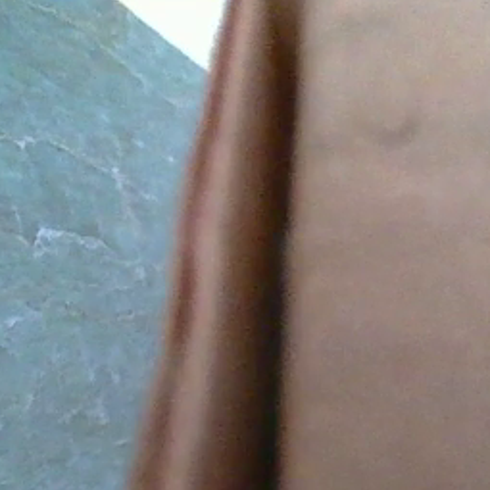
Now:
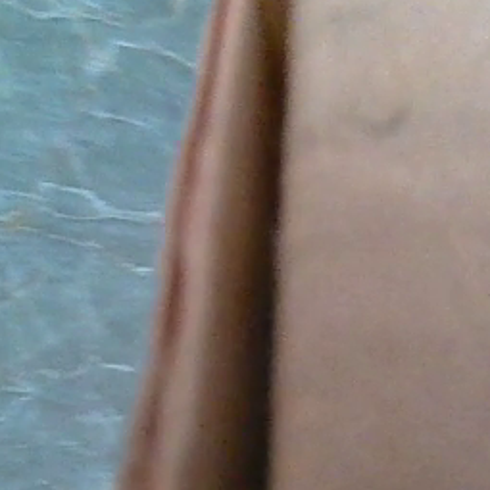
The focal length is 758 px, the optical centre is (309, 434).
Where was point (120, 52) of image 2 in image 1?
out of view
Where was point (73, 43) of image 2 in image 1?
out of view
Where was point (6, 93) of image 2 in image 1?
out of view
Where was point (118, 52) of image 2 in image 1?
out of view
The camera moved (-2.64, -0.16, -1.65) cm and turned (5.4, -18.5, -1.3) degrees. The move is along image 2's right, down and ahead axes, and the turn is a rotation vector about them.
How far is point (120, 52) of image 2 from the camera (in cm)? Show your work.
In image 1: out of view, so can't triangulate
Depth: about 27.0 cm
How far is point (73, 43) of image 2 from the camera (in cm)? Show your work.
In image 1: out of view, so can't triangulate
Depth: about 25.6 cm
